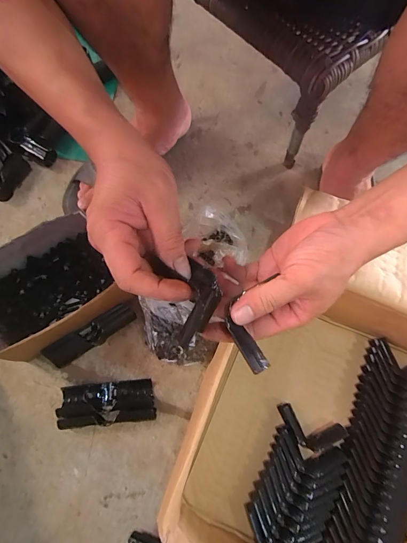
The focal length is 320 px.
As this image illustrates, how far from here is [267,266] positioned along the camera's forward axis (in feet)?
1.057

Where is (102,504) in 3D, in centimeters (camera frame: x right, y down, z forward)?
(-13.8, 32.0, 43.6)

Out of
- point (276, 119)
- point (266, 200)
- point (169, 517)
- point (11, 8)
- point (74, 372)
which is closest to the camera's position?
point (11, 8)

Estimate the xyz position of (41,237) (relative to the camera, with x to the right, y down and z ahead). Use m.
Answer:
(-0.243, -0.051, 0.477)

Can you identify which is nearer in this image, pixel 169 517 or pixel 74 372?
pixel 169 517

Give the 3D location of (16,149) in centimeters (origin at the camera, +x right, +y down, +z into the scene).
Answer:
(-33.4, -21.7, 56.9)

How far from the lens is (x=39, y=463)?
0.450m

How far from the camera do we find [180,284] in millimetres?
245

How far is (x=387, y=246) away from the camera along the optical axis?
263 millimetres

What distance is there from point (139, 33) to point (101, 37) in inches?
1.63

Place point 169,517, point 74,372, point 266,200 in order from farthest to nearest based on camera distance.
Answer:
point 266,200 → point 74,372 → point 169,517

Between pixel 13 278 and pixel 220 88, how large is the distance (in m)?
0.527

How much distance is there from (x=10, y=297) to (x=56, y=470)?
0.850 feet

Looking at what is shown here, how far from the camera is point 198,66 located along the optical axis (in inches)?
26.32

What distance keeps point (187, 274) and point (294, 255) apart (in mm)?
91

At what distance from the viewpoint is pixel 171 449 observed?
45.1cm

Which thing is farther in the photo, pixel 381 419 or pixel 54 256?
pixel 54 256

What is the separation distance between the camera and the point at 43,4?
0.875ft

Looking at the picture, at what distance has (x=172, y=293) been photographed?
0.792 ft

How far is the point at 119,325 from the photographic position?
1.592 ft

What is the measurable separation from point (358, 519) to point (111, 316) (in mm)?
413

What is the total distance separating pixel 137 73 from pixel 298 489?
559 mm

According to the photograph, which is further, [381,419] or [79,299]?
[79,299]
